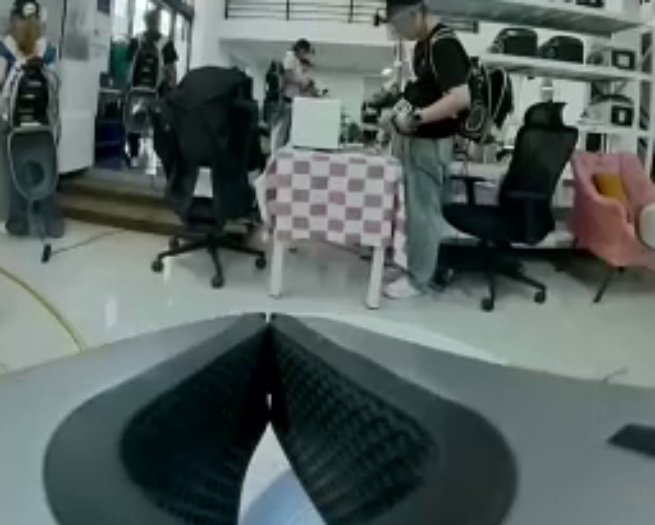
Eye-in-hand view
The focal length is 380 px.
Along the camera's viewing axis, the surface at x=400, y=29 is 1.63 meters out.
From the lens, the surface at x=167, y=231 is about 2.47 meters away.
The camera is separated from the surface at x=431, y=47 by 1.58 meters.
